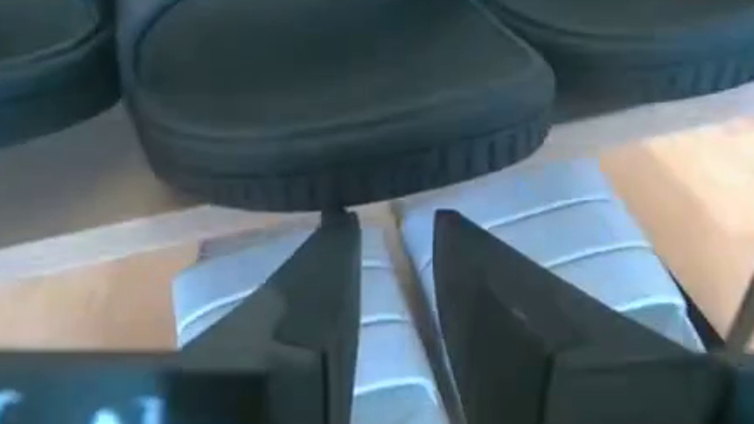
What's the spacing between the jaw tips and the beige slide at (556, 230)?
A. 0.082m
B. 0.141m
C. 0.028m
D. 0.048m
B
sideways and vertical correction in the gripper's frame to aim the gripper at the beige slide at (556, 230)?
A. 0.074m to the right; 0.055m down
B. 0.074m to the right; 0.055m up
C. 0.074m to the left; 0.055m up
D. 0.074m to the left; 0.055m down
A
